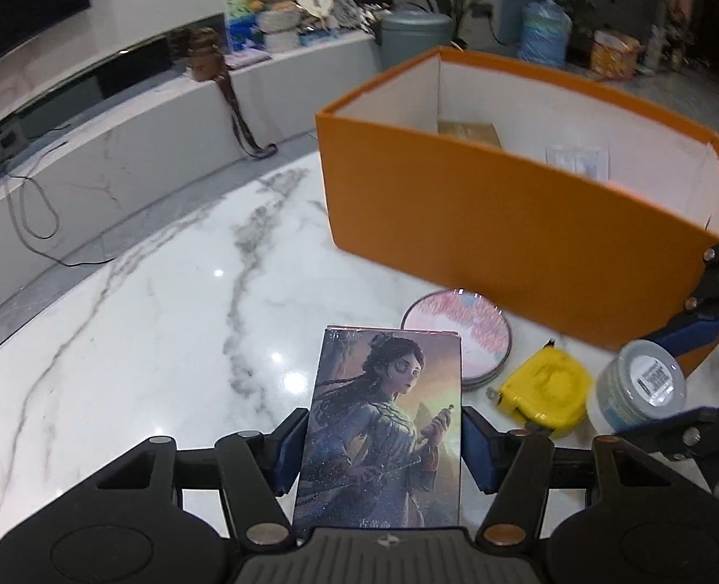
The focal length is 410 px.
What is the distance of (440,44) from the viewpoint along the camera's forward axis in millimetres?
1149

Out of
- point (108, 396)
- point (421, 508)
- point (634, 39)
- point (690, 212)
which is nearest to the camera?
point (421, 508)

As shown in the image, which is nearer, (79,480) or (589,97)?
(79,480)

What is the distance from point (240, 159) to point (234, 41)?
0.459 m

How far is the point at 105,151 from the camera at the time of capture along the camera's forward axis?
3.157 ft

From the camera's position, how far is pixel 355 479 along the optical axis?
111 millimetres

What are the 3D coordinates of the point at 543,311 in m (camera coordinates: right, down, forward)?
(0.126, 0.012, 0.258)

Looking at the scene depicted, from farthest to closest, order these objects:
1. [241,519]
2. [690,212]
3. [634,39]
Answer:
[634,39] → [690,212] → [241,519]

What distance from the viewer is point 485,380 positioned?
0.752 feet

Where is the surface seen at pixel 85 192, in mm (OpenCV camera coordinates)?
(-821, -309, 986)

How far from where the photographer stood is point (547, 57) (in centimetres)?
185.6

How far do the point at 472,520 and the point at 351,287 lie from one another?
7.11 inches

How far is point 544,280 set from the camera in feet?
0.799

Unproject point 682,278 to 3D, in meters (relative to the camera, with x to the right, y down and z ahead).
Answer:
(0.185, -0.012, 0.179)

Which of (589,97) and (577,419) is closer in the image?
(577,419)

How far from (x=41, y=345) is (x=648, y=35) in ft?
12.359

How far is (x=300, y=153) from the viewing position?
4.128 ft

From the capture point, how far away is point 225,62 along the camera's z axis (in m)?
1.068

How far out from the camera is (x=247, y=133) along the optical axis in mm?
1214

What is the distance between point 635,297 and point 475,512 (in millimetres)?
161

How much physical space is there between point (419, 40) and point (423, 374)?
1.316 m

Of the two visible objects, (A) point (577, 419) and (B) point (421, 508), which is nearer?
(B) point (421, 508)

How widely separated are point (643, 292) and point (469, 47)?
2.154 metres
